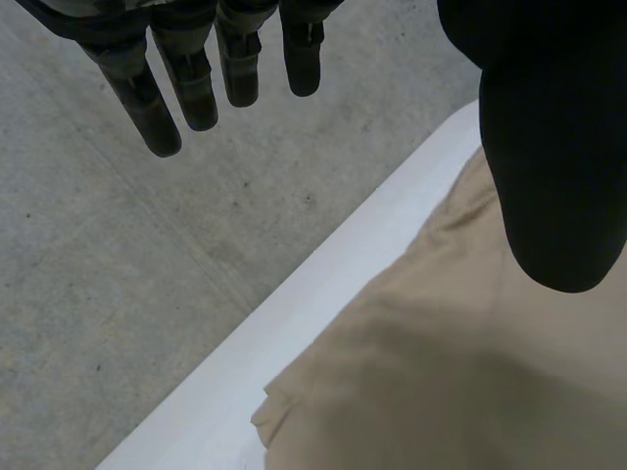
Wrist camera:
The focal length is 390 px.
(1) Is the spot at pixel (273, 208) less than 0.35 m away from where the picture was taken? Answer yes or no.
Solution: no
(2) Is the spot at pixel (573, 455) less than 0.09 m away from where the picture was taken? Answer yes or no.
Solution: no
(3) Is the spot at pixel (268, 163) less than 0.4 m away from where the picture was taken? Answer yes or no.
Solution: no
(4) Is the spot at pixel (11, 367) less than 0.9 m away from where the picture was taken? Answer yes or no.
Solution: yes
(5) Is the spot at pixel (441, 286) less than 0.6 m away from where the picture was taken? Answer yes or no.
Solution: yes
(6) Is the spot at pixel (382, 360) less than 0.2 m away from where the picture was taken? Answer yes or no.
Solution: no
